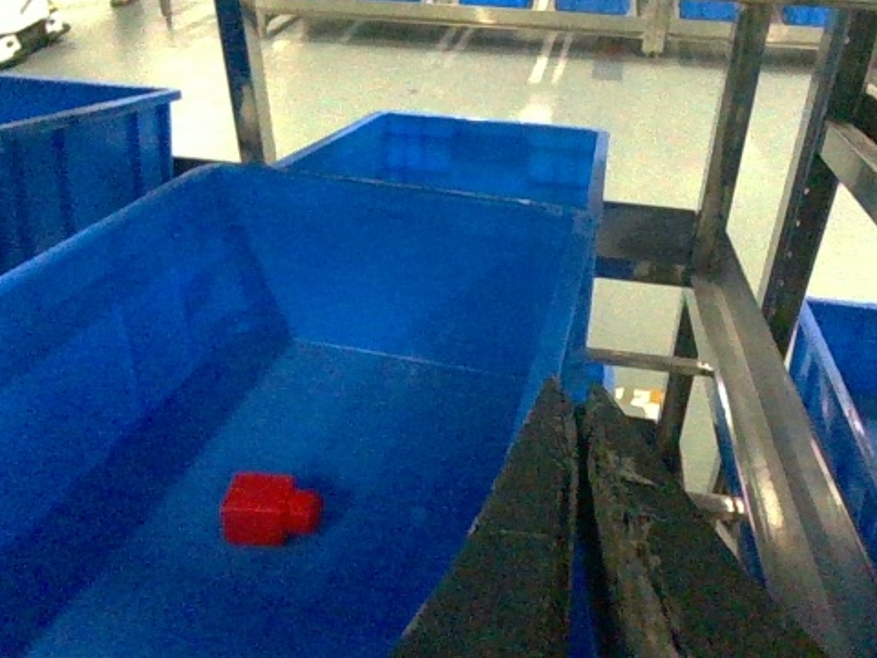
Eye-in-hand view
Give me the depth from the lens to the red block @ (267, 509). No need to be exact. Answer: 18 inches
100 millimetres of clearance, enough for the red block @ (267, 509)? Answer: yes
